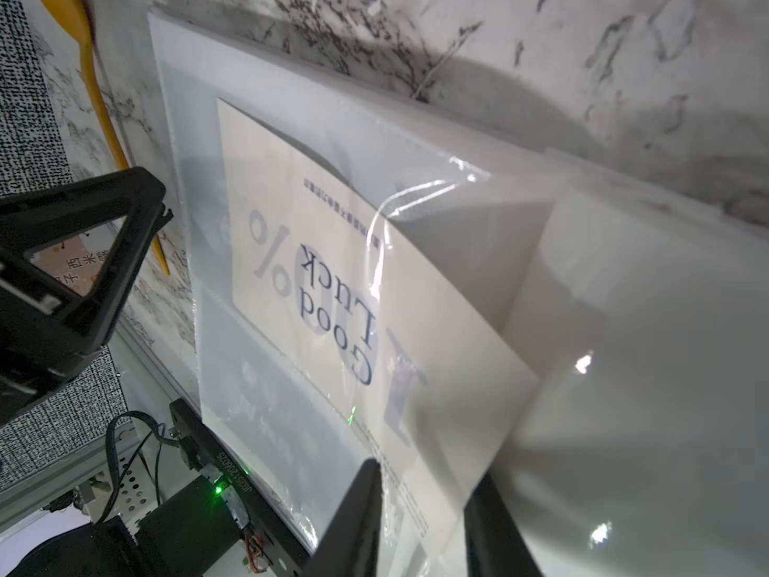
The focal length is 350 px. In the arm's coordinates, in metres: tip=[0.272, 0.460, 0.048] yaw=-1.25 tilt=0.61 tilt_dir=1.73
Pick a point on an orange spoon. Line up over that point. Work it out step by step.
Orange spoon: at (84, 39)
Where the gripper would land: (481, 410)
Gap right in the image ≈ -0.258 m
Gap up in the image ≈ 0.129 m
Image right, in the arm's axes = (cos(yaw), sin(yaw)) = (cos(-1.25), sin(-1.25)) = (0.315, -0.949)
Image up, in the arm's axes = (-sin(yaw), cos(yaw)) = (0.949, 0.315)
Move = gap right × image right + gap up × image up = -0.258 × (0.315, -0.949) + 0.129 × (0.949, 0.315) = (0.041, 0.285) m
Target = tip + move = (0.272, 0.460) + (0.041, 0.285) = (0.313, 0.745) m
Length of the move = √(0.041² + 0.285²) = 0.288 m
Lined up before moving (within 0.02 m)? 0.288 ≥ 0.02, so no
